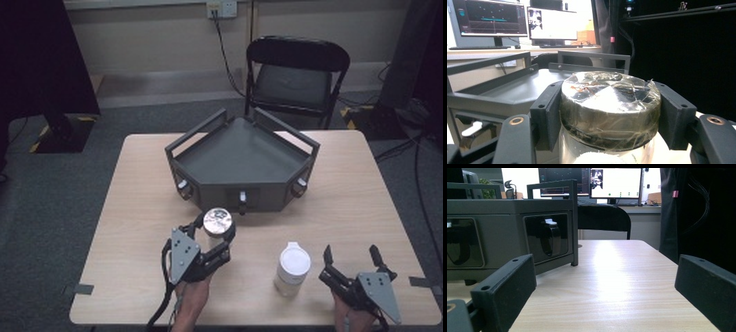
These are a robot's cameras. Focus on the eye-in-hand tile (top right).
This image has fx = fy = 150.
[request] What is the depth value of the surface at 539,123?
A. 4 centimetres
B. 7 centimetres
[reply] B
[request] Relative to the surface at 675,117, how far back does the surface at 462,16 sit?
A. 134 centimetres
B. 72 centimetres
[reply] A
[request] depth check: the surface at 651,13 beyond the surface at 471,156?
A. Yes
B. No
[reply] A
[request] Range to the surface at 687,58?
A. 177 centimetres
B. 122 centimetres
C. 85 centimetres
[reply] B
[request] The surface at 701,30 — depth?
A. 56 centimetres
B. 110 centimetres
[reply] B
